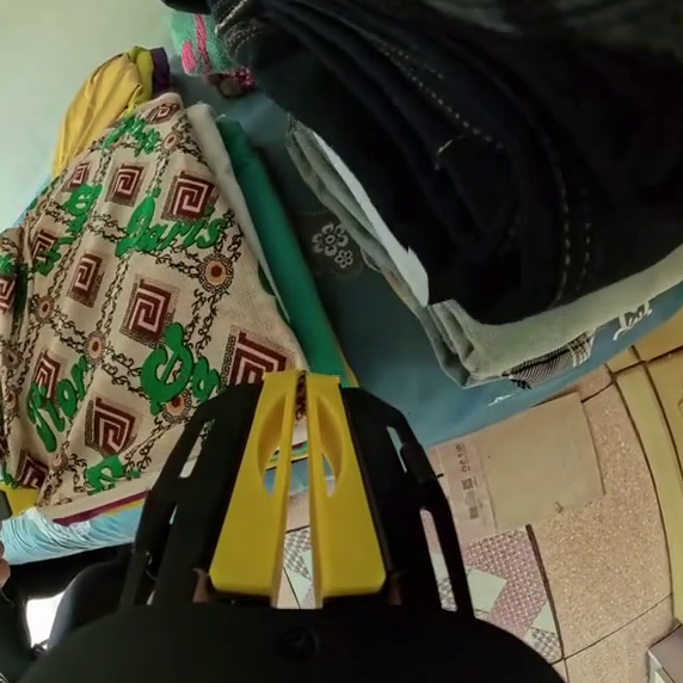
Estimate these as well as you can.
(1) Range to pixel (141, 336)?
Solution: Maybe 26.5 centimetres.
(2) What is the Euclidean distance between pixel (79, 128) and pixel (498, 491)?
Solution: The distance is about 147.7 centimetres.
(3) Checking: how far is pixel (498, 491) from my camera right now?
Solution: Roughly 87.8 centimetres from the viewpoint.
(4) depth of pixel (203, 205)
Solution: Approximately 28.9 centimetres.
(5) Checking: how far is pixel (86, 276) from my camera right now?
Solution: Pixel (86, 276) sits about 29.0 centimetres away.
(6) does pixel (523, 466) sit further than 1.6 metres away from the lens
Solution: no
